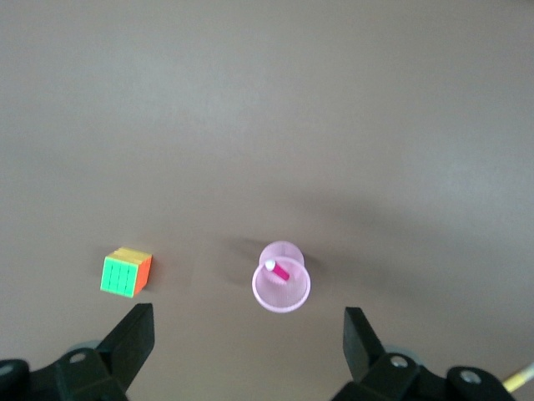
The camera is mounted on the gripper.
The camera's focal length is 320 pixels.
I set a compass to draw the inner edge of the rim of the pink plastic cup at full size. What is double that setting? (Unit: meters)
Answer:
0.081 m
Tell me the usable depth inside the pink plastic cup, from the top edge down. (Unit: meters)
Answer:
0.086 m
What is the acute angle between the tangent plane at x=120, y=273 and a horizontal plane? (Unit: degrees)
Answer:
1 degree
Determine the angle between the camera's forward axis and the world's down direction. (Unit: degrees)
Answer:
9 degrees
